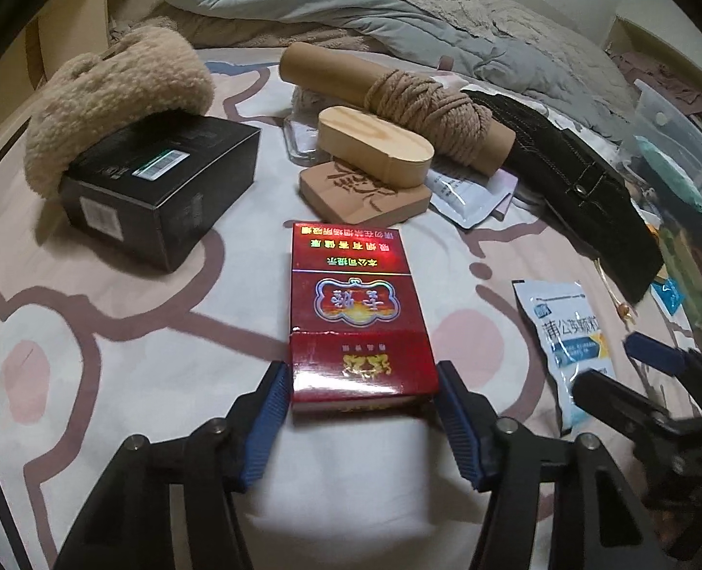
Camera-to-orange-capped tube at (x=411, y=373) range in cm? The camera can't see the orange-capped tube from here.
Where in the image can you see a red cigarette box? (x=358, y=318)
Please report the distance between the lens and the oval wooden box. Measure in cm. Roughly 17.4 centimeters.
Can you tell me whether point (x=284, y=184) or the black box is closer to the camera? The black box is nearer the lens.
How long would a straight line from point (x=475, y=430) to point (x=194, y=279) be in cm? Best guess: 13.6 centimeters.
The patterned bedsheet at (x=119, y=309) is how far from point (x=535, y=178) in cm? Approximately 30.4 centimeters.
